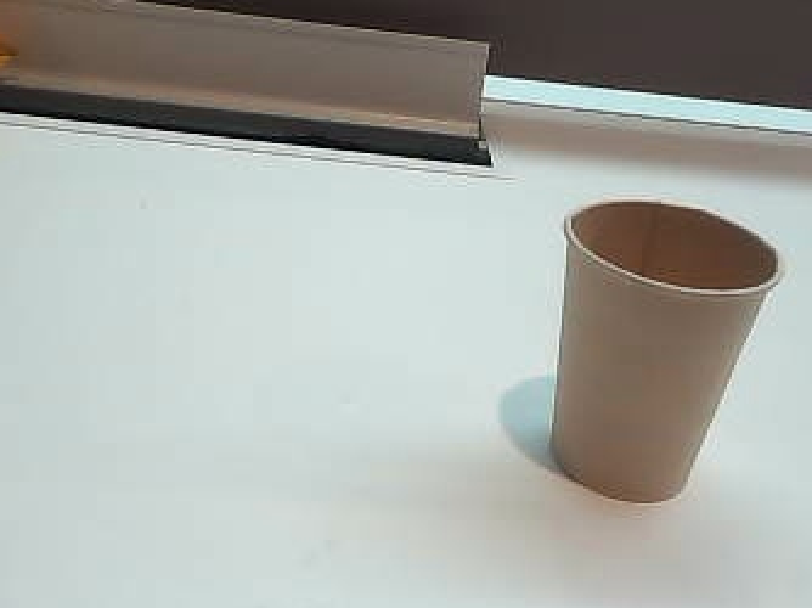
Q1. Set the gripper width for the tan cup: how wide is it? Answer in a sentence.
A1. A gripper closing on the tan cup needs an opening of about 6.2cm.

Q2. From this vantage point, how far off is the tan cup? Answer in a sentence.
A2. The tan cup is at a depth of 36.3cm.

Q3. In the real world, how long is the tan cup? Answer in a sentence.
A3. In the real world, the longest dimension of the tan cup is about 10.9cm.

